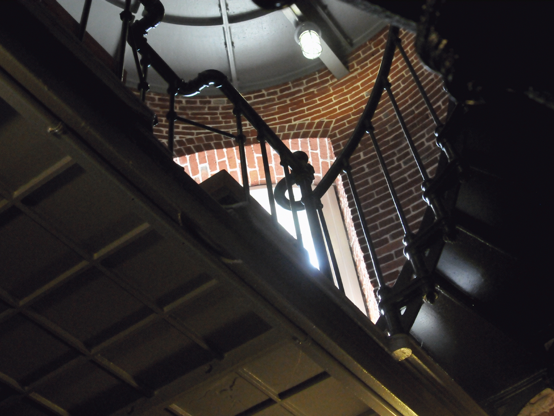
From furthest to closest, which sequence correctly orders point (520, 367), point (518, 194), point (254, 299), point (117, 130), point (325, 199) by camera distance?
1. point (325, 199)
2. point (520, 367)
3. point (518, 194)
4. point (254, 299)
5. point (117, 130)

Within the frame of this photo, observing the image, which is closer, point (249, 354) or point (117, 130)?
point (117, 130)

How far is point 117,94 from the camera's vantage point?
1.61 meters

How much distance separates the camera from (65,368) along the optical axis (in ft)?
6.89

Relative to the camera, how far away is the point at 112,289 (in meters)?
1.95

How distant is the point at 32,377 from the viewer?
213 centimetres

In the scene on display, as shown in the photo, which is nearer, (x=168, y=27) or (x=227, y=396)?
(x=227, y=396)

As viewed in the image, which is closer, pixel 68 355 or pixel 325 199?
pixel 68 355

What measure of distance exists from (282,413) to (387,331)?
0.87 meters

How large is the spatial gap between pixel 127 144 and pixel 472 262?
1668 millimetres

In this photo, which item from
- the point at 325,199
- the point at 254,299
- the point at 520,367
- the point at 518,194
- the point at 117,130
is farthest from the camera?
the point at 325,199

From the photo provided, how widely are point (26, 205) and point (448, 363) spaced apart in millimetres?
2234

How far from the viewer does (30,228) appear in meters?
1.77

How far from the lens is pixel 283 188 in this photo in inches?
111

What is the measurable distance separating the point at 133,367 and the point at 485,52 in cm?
188

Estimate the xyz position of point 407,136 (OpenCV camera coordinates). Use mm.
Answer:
(744, -408, 2911)

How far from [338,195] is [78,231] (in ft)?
15.3

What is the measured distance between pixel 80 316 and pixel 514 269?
1.93 m

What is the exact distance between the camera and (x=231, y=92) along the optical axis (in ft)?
9.03

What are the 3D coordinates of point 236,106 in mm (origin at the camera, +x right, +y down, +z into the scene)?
(-218, -544, 2758)

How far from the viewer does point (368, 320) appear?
2.22 metres

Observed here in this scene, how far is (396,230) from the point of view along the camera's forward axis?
5.08 metres

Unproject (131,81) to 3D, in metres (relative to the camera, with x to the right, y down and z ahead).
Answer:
(-1.82, -1.57, 6.42)
